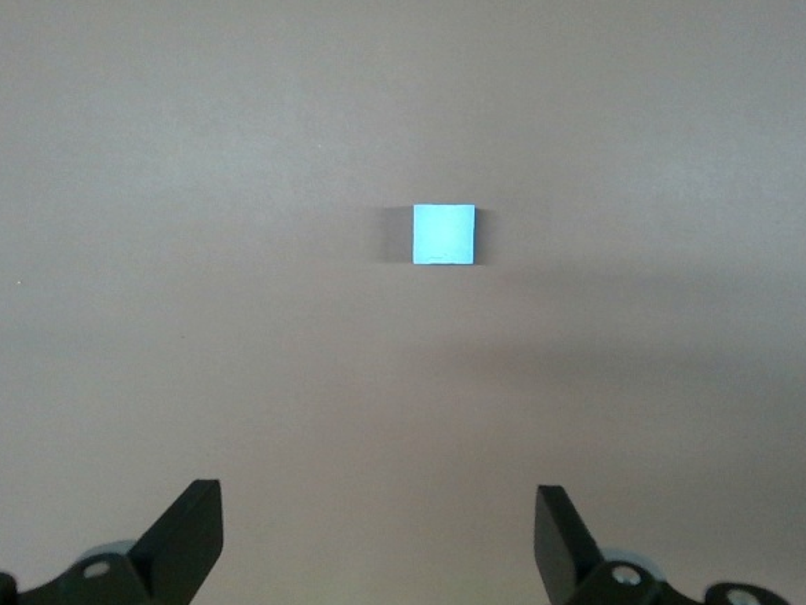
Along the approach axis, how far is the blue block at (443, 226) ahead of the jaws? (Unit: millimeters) ~383 millimeters
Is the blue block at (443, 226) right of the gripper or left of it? right
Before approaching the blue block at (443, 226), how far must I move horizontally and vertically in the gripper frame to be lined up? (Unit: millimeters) 40 millimeters right and 117 millimeters up
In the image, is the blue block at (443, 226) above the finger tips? yes
